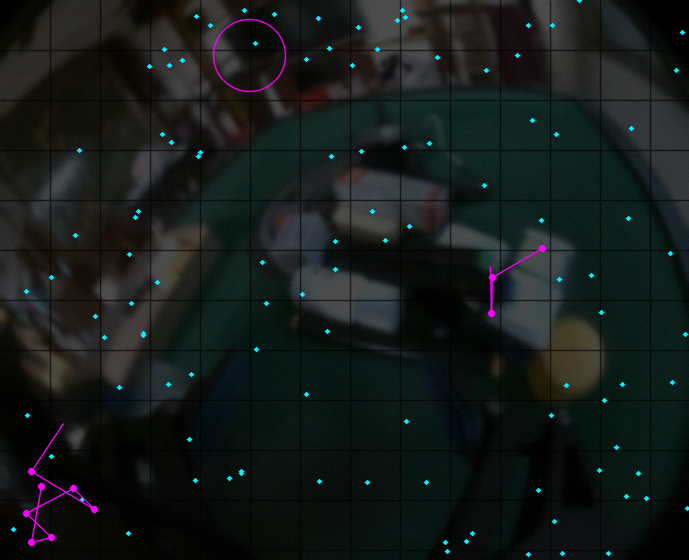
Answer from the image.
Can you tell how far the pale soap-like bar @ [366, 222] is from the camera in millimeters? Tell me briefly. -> Maybe 230 mm.
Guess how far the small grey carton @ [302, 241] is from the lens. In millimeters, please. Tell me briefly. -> Maybe 231 mm.
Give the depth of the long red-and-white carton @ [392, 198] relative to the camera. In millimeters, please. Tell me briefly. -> 200 mm or so.
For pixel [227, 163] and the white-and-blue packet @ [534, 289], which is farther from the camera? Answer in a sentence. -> The farther one is pixel [227, 163].
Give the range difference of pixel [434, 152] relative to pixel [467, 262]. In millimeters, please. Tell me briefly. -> by 155 mm
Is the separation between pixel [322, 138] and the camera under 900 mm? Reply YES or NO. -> YES
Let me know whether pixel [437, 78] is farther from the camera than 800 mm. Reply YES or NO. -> YES
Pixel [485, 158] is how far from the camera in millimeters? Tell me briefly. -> Somewhere near 254 mm.
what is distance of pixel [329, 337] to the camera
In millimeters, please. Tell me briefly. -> 190 mm.
